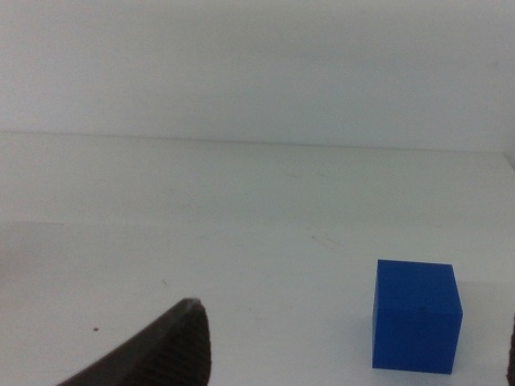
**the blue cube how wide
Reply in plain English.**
It's about 0.050 m across.

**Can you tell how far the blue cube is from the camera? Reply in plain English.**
About 0.287 m.

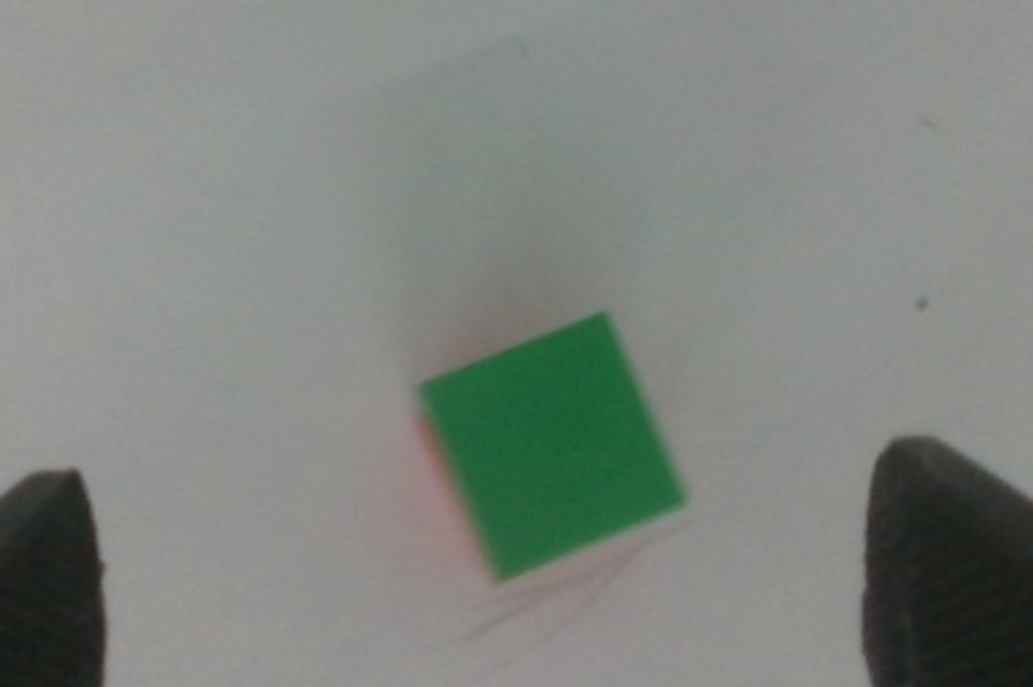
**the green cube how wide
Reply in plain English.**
It's about 0.047 m across.

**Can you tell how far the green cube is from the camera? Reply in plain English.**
About 0.285 m.

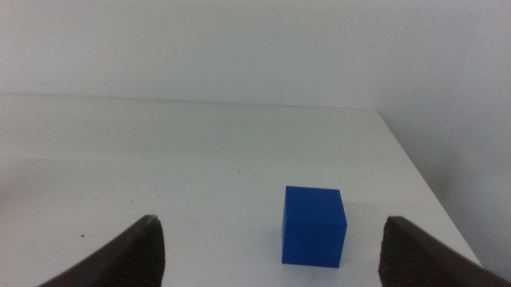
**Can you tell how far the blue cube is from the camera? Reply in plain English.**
About 0.288 m.

